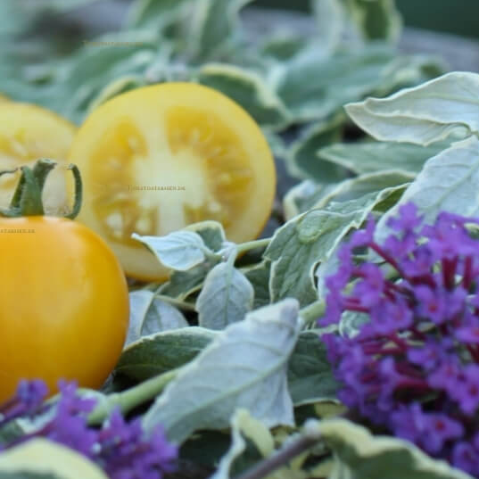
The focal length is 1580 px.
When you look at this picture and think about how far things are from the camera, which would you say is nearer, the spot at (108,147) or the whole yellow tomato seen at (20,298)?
The whole yellow tomato seen at (20,298)
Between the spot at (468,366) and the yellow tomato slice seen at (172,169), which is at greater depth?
The yellow tomato slice seen at (172,169)
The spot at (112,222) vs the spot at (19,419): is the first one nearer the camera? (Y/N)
N
